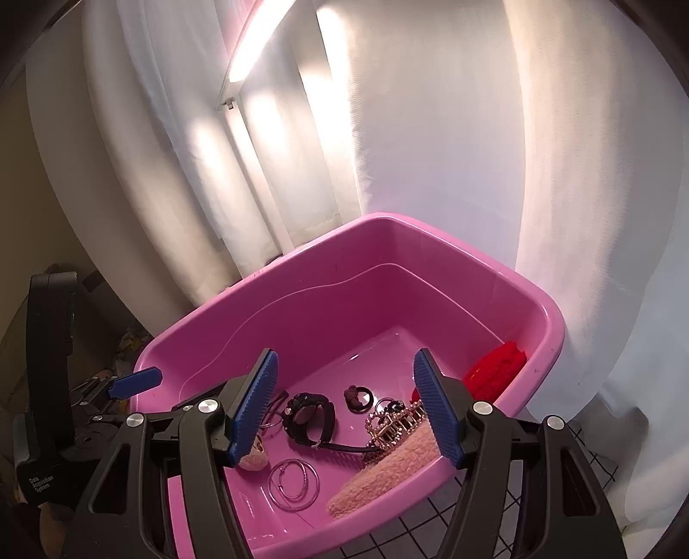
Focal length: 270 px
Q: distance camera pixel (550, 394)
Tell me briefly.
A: The depth is 16.9 centimetres.
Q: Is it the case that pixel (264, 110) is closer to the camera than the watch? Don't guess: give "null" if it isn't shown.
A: no
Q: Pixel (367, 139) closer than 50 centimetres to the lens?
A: yes
